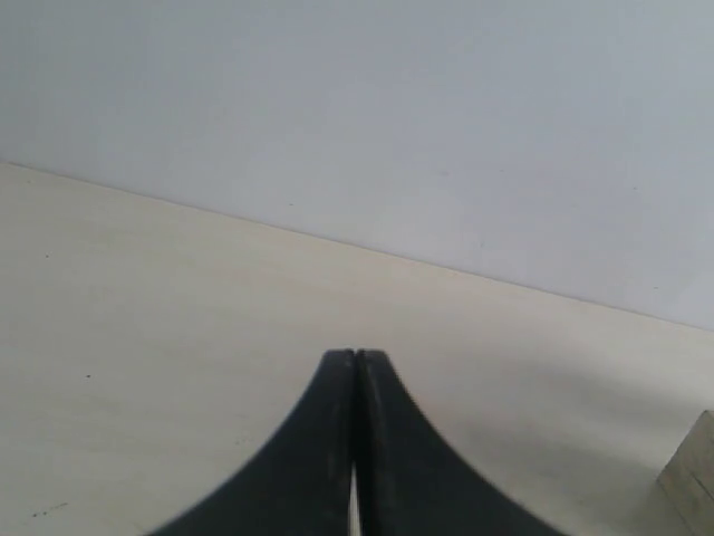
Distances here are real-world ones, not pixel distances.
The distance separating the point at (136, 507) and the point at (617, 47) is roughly 61.3 cm.
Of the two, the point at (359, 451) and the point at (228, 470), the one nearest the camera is the point at (359, 451).
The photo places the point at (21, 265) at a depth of 50.2 cm.
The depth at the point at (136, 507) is 32.5 cm.
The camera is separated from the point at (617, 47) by 59.7 cm.
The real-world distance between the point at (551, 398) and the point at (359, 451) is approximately 48.0 cm.
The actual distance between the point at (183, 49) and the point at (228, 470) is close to 45.0 cm.
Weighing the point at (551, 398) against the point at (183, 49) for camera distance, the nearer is the point at (551, 398).
